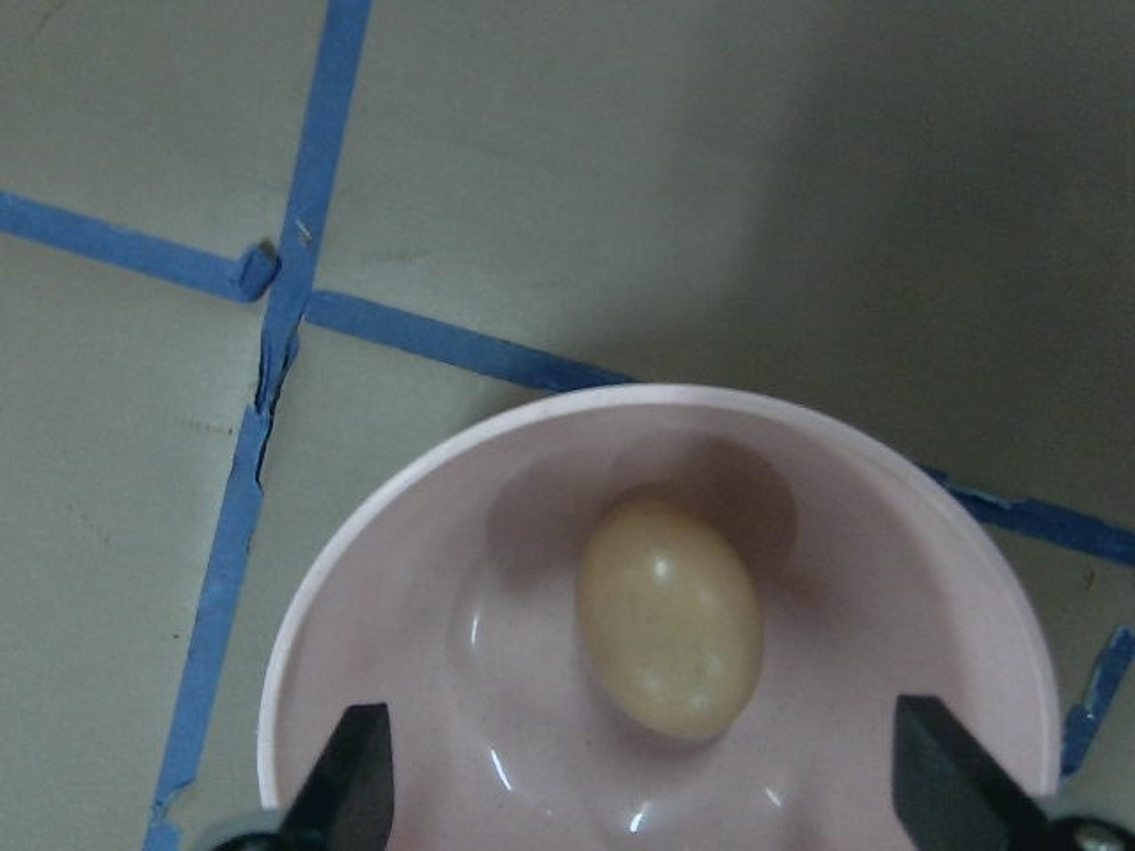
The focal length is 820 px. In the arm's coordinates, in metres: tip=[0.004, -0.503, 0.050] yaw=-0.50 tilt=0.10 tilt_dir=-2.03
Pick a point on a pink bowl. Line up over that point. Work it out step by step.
Pink bowl: pixel (431, 610)
Spot straight below the gripper: (629, 680)
Gap right in the picture ~ -0.045 m
Gap up in the picture ~ 0.010 m
Picture right, in the arm's axes = (cos(yaw), sin(yaw)) = (cos(-0.50), sin(-0.50)) = (0.878, -0.479)
Picture up, in the arm's axes = (-sin(yaw), cos(yaw)) = (0.479, 0.878)
Move = gap right * picture right + gap up * picture up = -0.045 * (0.878, -0.479) + 0.010 * (0.479, 0.878) = (-0.035, 0.030) m
New position = tip + move = (0.004, -0.503) + (-0.035, 0.030) = (-0.031, -0.473) m
Length of the move = sqrt((-0.035)**2 + 0.030**2) = 0.046 m
Lined up already (within 0.02 m)? 0.046 >= 0.02, so no
